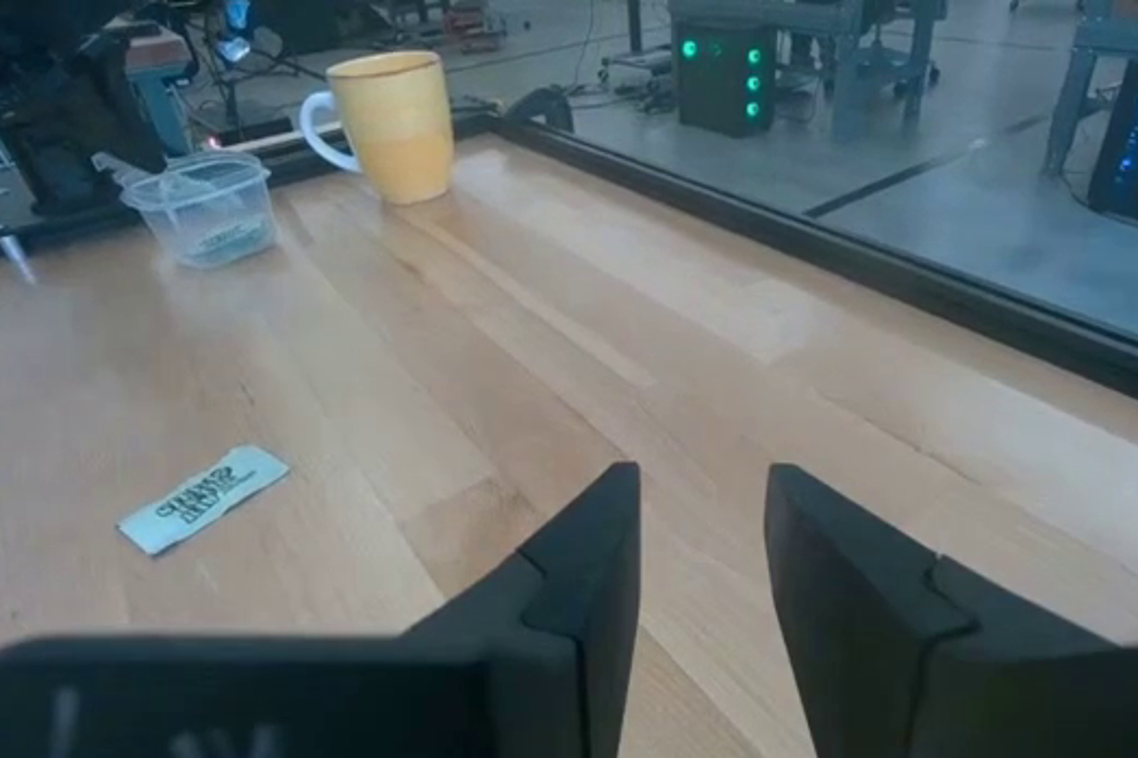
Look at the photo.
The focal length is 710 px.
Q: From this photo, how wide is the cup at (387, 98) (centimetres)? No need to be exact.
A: 12 cm.
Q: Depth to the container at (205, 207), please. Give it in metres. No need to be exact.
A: 0.48 m.
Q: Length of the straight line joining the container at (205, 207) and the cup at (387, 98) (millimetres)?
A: 149 mm.
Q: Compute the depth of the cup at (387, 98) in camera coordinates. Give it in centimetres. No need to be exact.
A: 52 cm.
